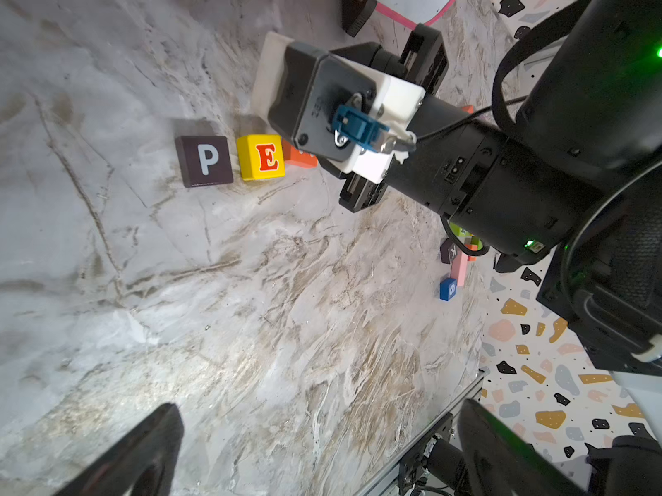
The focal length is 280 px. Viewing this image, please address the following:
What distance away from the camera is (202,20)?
18.3cm

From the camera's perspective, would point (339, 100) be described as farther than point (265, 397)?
No

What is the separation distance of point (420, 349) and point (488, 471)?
41.6 centimetres

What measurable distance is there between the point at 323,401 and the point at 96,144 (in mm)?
299

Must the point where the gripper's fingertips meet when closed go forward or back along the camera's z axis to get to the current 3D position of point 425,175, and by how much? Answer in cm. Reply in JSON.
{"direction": "forward", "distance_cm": 7.3}

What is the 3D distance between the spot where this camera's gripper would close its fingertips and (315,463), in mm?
291

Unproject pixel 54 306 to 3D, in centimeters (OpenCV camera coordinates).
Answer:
(-15.4, 3.1, 14.8)

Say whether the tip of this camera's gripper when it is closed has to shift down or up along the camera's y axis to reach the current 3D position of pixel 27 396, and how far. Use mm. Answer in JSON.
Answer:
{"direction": "down", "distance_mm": 23}

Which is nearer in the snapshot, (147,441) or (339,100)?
(147,441)

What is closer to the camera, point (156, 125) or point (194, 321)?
point (156, 125)

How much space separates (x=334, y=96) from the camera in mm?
102

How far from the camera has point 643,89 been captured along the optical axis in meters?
0.096

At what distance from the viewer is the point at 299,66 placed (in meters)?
0.099

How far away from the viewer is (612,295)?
0.132 meters

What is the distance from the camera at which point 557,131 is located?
0.395 ft

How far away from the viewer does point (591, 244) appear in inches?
5.64

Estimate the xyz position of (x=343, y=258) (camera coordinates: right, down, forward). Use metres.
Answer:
(0.013, 0.012, 0.308)

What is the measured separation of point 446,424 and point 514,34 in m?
0.775

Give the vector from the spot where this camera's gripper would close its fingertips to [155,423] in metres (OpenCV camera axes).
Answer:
(-0.048, -0.006, -0.015)

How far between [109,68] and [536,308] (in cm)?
82.8

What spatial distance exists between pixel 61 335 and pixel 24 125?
0.105 m

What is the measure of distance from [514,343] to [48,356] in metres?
0.840

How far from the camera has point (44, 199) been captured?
14.1 centimetres

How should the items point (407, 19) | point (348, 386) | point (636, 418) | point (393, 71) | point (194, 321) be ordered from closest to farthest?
point (393, 71) < point (194, 321) < point (407, 19) < point (348, 386) < point (636, 418)

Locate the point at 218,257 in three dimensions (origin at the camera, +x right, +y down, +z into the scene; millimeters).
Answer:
(-86, 8, 210)

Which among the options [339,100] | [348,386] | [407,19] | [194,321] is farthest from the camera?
[348,386]

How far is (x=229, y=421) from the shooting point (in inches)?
9.20
